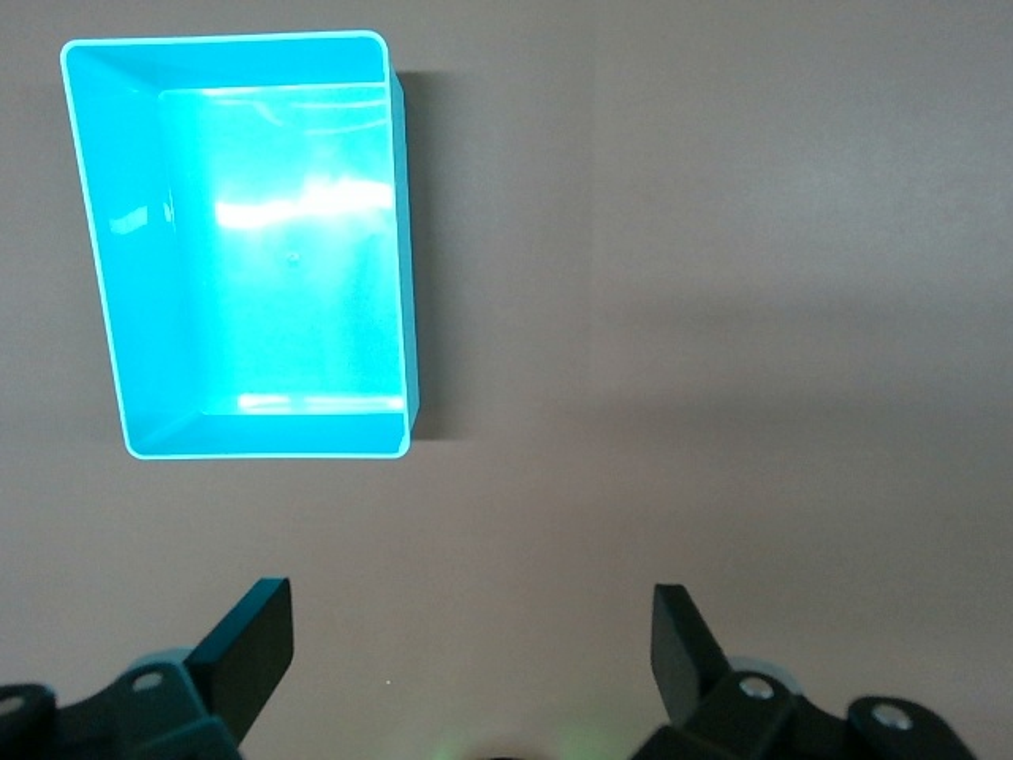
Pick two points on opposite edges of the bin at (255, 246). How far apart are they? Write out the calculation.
Physical size ≈ 32.2 cm
Edge pixels: (230, 37), (251, 456)
Size in the image = √((251 − 230)² + (456 − 37)²) = 420 px
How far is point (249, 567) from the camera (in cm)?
64.3
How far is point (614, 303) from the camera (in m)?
0.570
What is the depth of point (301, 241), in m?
0.565
